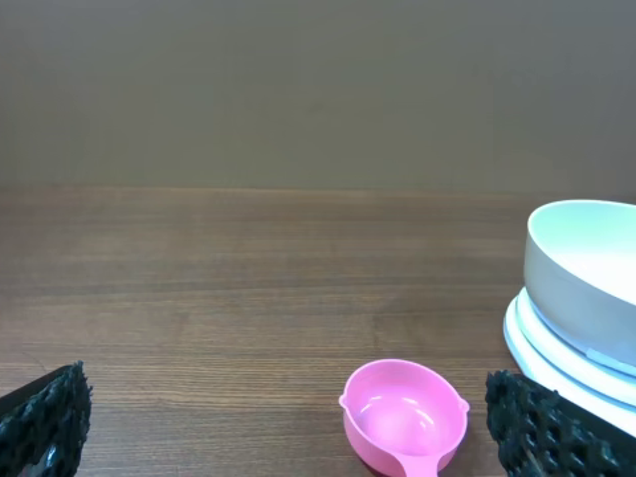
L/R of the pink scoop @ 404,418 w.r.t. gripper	right
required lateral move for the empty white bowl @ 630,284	right
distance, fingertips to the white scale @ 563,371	11.0 inches
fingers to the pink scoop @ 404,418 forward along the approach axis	5.2 inches
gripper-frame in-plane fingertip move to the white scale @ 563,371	7.2 inches right, then 5.5 inches down
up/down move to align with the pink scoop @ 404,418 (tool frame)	6.3 inches down
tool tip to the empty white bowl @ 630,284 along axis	9.1 inches
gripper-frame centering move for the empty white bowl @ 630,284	10.8 inches right, then 4.6 inches down
